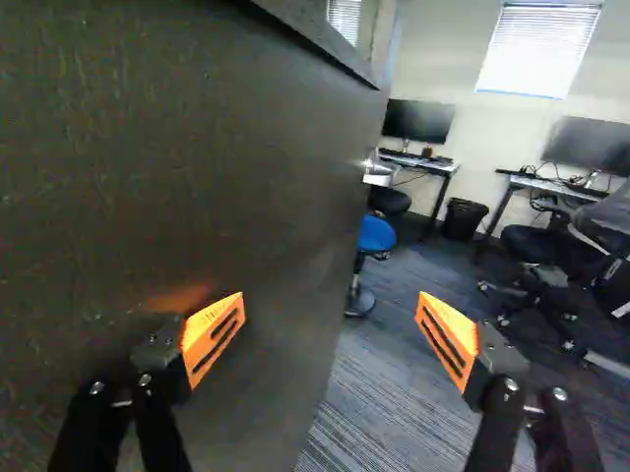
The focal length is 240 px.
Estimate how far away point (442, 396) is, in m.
1.09
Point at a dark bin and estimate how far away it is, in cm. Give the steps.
Pixel: (465, 215)
Opposite edges: (460, 240), (469, 201)
Span in the image = √((469 - 460)² + (240 - 201)²) = 40 px
Real span ≈ 42.1 cm
Distance = focal length × real span / span in the image = 240 × 42.1 / 40 = 252.6 cm
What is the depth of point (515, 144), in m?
2.15
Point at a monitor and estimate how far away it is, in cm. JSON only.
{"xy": [423, 122], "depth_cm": 240.8}
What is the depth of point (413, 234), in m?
2.60
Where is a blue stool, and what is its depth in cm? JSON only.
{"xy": [377, 238], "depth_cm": 121.1}
